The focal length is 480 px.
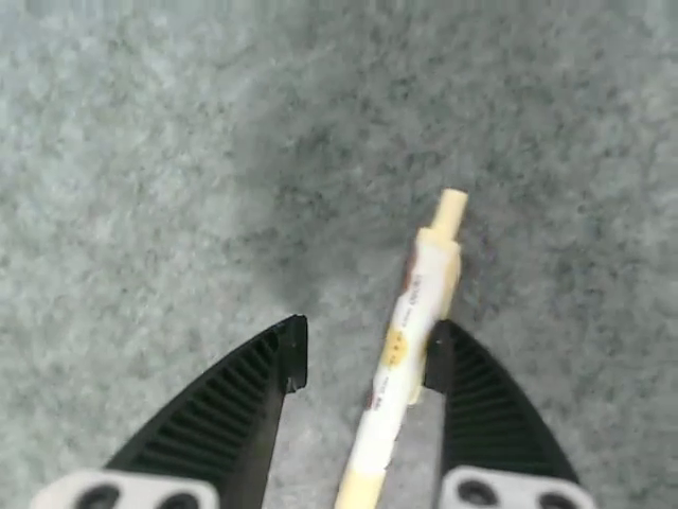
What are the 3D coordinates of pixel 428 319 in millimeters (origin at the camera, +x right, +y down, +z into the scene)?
(20, 16, 120)

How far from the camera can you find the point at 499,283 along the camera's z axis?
0.395 feet

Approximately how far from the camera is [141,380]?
0.448 feet

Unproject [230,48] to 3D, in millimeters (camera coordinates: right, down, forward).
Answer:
(-28, -49, 114)

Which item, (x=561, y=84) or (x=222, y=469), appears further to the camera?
(x=561, y=84)

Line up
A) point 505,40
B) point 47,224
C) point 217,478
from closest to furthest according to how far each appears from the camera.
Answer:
point 217,478, point 505,40, point 47,224

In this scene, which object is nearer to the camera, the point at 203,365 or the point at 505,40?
the point at 505,40

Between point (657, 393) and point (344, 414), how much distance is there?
8.1cm

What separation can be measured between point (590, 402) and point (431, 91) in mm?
89

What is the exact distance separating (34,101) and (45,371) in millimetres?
75

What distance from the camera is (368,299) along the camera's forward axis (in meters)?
0.125

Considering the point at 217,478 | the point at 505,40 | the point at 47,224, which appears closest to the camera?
the point at 217,478

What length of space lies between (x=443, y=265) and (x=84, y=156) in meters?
0.095

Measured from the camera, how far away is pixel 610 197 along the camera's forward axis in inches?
4.45

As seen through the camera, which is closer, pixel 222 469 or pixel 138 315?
pixel 222 469

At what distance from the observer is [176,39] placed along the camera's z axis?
0.376 feet

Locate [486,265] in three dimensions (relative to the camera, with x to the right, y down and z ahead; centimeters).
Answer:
(3.4, 0.3, 12.0)

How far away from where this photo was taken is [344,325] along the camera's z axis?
0.416 ft

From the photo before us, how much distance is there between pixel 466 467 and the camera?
0.081m

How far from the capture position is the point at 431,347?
0.119 meters

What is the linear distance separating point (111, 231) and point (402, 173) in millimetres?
78

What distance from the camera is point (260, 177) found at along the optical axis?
120mm

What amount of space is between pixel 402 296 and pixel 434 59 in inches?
2.25
